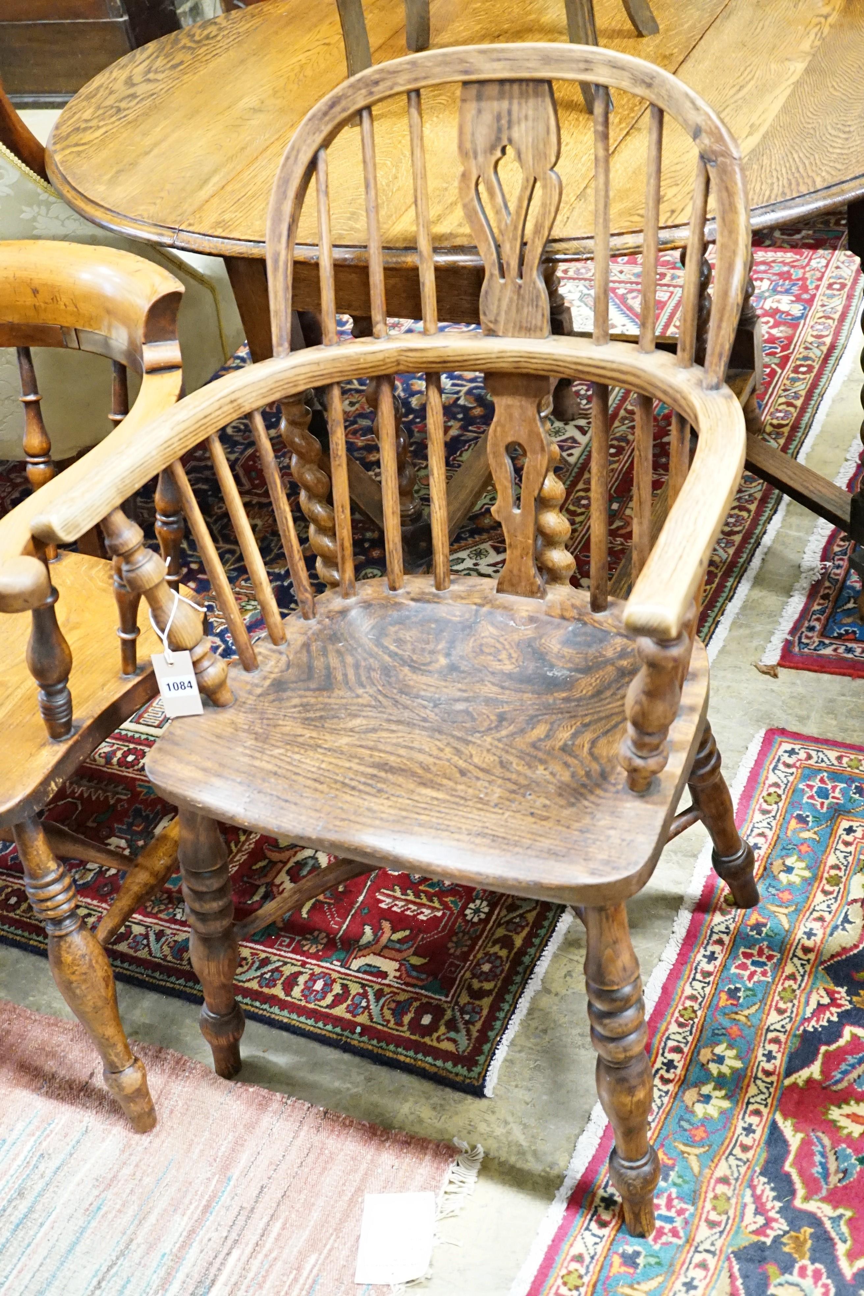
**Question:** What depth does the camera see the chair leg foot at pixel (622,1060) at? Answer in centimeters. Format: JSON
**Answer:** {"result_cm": 172.5}

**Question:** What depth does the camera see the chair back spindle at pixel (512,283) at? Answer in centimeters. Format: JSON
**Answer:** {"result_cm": 187.4}

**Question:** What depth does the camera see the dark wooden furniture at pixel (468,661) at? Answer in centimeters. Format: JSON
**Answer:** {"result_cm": 189.5}

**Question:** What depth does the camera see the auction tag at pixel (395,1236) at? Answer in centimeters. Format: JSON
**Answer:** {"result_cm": 189.6}

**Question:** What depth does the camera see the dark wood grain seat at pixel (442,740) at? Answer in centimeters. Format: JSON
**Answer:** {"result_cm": 179.3}

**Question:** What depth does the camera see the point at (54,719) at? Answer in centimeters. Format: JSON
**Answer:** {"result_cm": 181.9}

